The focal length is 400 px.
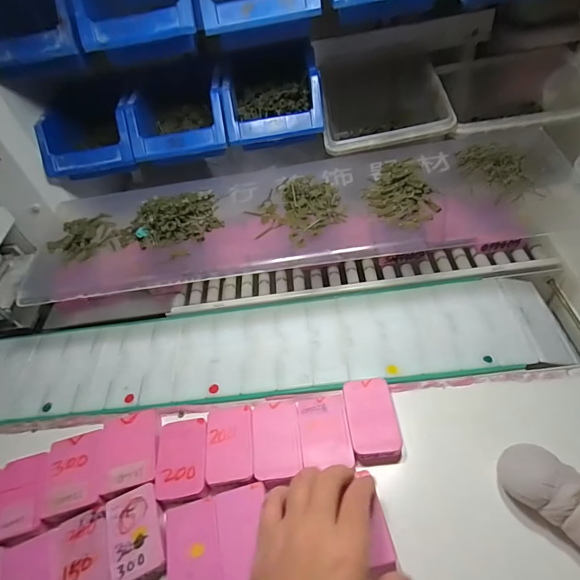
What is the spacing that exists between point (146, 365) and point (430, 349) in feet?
1.05

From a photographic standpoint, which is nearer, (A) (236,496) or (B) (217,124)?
(A) (236,496)

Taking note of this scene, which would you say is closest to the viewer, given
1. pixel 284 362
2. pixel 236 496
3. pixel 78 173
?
pixel 236 496

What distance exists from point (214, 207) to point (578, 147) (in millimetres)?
488

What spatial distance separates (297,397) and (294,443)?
0.05m

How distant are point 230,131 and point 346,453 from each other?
0.40 m

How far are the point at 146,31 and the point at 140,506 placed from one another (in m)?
0.46

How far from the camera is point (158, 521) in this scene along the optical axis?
340 millimetres

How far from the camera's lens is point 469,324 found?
0.43m

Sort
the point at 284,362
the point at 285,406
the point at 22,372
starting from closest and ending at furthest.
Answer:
1. the point at 285,406
2. the point at 284,362
3. the point at 22,372

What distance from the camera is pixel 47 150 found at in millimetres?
520

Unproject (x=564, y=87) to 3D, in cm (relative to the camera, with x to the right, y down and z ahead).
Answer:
(38.8, -28.7, 56.0)

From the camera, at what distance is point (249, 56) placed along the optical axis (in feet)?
1.90

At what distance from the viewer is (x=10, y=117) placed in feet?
1.60

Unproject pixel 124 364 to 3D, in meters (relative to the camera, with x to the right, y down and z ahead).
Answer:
(-0.193, 0.087, 0.462)

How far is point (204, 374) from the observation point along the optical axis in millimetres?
439

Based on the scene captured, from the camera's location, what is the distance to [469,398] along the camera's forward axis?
15.27 inches

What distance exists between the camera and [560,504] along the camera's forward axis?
0.950ft

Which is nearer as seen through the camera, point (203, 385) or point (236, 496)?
point (236, 496)

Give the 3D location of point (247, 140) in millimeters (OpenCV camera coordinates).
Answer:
(-55, -193, 508)

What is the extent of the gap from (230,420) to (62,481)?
0.542 ft

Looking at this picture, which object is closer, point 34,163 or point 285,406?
point 285,406

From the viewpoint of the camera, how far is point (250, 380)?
427 mm
